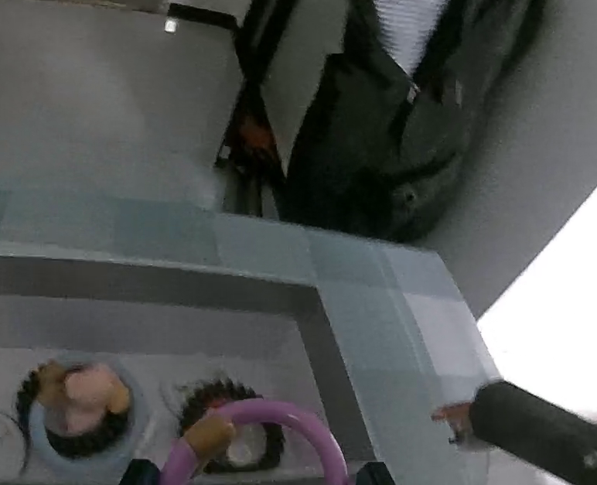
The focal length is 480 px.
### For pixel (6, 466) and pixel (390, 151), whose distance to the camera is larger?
pixel (390, 151)

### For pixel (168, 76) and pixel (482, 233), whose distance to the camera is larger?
pixel (168, 76)

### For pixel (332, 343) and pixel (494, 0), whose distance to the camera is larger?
pixel (494, 0)

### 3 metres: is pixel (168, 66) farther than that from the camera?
no

